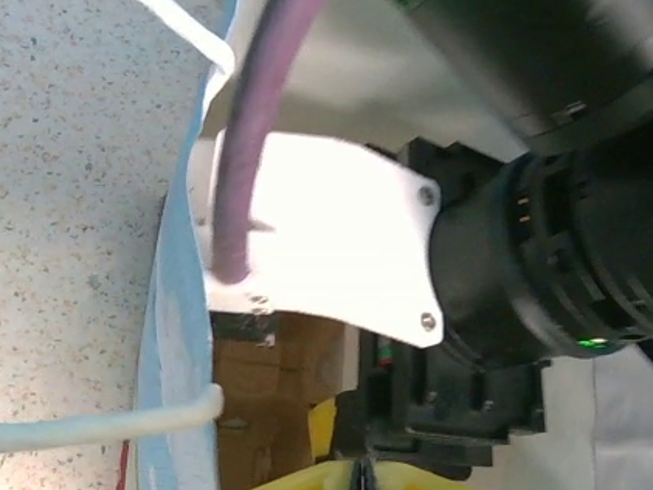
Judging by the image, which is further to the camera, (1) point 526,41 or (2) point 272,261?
(2) point 272,261

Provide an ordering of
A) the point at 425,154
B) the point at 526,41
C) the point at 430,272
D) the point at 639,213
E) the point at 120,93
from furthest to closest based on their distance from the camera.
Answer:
the point at 120,93
the point at 425,154
the point at 430,272
the point at 639,213
the point at 526,41

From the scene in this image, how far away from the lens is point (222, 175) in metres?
0.12

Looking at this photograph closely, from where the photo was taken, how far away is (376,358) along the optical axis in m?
0.18

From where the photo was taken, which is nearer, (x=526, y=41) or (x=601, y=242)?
(x=526, y=41)

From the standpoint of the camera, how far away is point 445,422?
6.72 inches

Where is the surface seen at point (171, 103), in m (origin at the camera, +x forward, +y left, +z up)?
(0.408, 0.102, 0.093)

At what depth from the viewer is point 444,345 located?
0.568 ft

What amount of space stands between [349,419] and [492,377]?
1.80 inches

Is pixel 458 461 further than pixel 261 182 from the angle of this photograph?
Yes

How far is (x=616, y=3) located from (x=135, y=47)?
1.202 feet

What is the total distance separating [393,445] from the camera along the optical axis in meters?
0.18

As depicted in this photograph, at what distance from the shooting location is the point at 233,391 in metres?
0.34

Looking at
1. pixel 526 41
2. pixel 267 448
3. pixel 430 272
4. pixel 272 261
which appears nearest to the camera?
pixel 526 41

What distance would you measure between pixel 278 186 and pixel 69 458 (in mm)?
244

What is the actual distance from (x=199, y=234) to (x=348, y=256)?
0.04m

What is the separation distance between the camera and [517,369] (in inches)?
7.47

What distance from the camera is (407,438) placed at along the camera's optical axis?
17.5 centimetres

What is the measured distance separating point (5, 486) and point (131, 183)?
18.2 cm

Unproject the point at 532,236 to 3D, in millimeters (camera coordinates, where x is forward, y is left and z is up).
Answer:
(147, -51, 2)

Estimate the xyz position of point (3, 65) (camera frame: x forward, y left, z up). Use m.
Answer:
(0.366, 0.189, 0.105)

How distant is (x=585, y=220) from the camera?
0.447 feet

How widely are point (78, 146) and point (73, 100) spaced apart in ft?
0.10
